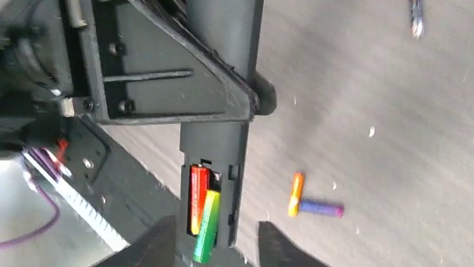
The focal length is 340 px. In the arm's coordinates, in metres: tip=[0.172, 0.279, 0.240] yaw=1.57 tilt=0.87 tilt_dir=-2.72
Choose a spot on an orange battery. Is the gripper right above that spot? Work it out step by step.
Orange battery: pixel (199, 172)
Going straight down, the gripper lands at: (316, 183)
Gap right in the picture ~ -0.028 m
Gap up in the picture ~ 0.021 m
Picture right, in the arm's axes = (cos(yaw), sin(yaw)) = (cos(1.57), sin(1.57)) = (0.001, 1.000)
Picture up, in the arm's axes = (-sin(yaw), cos(yaw)) = (-1.000, 0.001)
Move = gap right * picture right + gap up * picture up = -0.028 * (0.001, 1.000) + 0.021 * (-1.000, 0.001) = (-0.021, -0.028) m
New position = tip + move = (0.172, 0.279) + (-0.021, -0.028) = (0.151, 0.251) m
Length of the move = sqrt((-0.021)**2 + (-0.028)**2) = 0.035 m
Lined up (within 0.02 m)? 0.035 >= 0.02, so no
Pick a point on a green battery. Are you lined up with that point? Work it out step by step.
Green battery: pixel (210, 215)
Going straight down, the gripper lands at: (316, 183)
Gap right in the picture ~ -0.022 m
Gap up in the picture ~ -0.003 m
Picture right, in the arm's axes = (cos(yaw), sin(yaw)) = (cos(1.57), sin(1.57)) = (0.001, 1.000)
Picture up, in the arm's axes = (-sin(yaw), cos(yaw)) = (-1.000, 0.001)
Move = gap right * picture right + gap up * picture up = -0.022 * (0.001, 1.000) + (-0.003) * (-1.000, 0.001) = (0.003, -0.022) m
New position = tip + move = (0.172, 0.279) + (0.003, -0.022) = (0.175, 0.257) m
Length of the move = sqrt(0.003**2 + (-0.022)**2) = 0.022 m
Lined up (within 0.02 m)? 0.022 >= 0.02, so no
